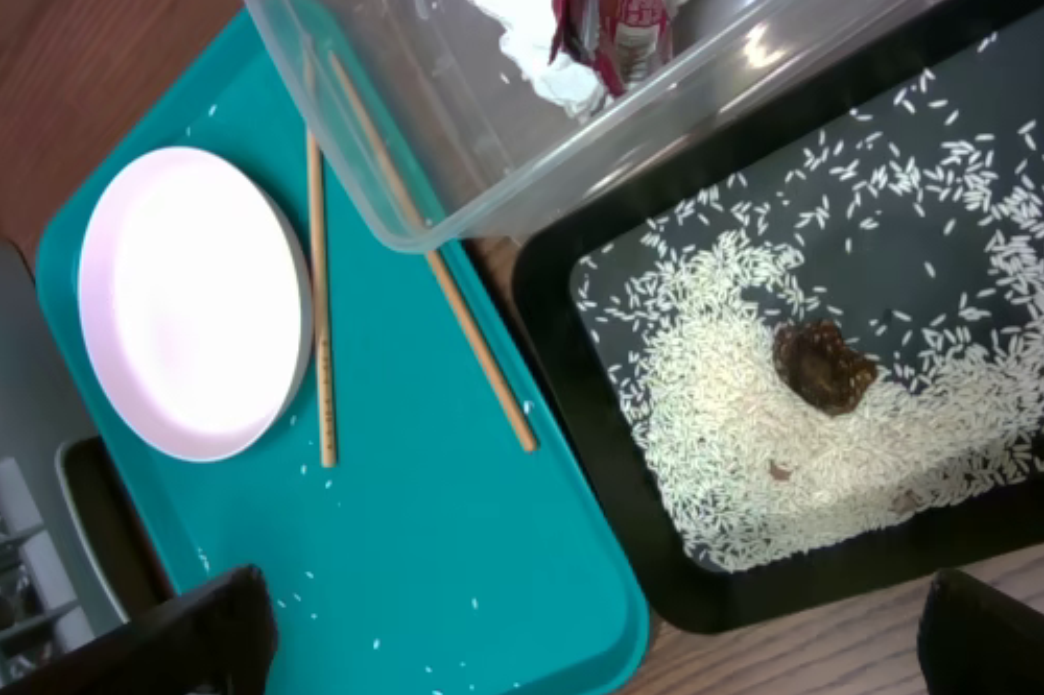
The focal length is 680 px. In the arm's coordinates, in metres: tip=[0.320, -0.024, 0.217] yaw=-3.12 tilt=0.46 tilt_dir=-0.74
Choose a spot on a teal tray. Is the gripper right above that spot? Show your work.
Teal tray: at (435, 549)
Going straight down, the gripper lands at: (765, 381)
Gap right in the image ~ -0.175 m
Gap up in the image ~ -0.105 m
Image right, in the arm's axes = (cos(yaw), sin(yaw)) = (cos(-3.12), sin(-3.12)) = (-1.000, -0.022)
Image up, in the arm's axes = (-sin(yaw), cos(yaw)) = (0.022, -1.000)
Move = gap right * image right + gap up * image up = -0.175 * (-1.000, -0.022) + (-0.105) * (0.022, -1.000) = (0.173, 0.109) m
New position = tip + move = (0.320, -0.024) + (0.173, 0.109) = (0.493, 0.085) m
Distance to move = sqrt(0.173**2 + 0.109**2) = 0.204 m
Lined up (within 0.02 m)? 0.204 >= 0.02, so no
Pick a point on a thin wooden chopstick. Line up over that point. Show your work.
Thin wooden chopstick: at (470, 330)
Going straight down, the gripper lands at: (765, 381)
Gap right in the image ~ -0.149 m
Gap up in the image ~ 0.018 m
Image right, in the arm's axes = (cos(yaw), sin(yaw)) = (cos(-3.12), sin(-3.12)) = (-1.000, -0.022)
Image up, in the arm's axes = (-sin(yaw), cos(yaw)) = (0.022, -1.000)
Move = gap right * image right + gap up * image up = -0.149 * (-1.000, -0.022) + 0.018 * (0.022, -1.000) = (0.149, -0.015) m
New position = tip + move = (0.320, -0.024) + (0.149, -0.015) = (0.469, -0.039) m
Distance to move = sqrt(0.149**2 + (-0.015)**2) = 0.150 m
Lined up already (within 0.02 m)? 0.150 >= 0.02, so no
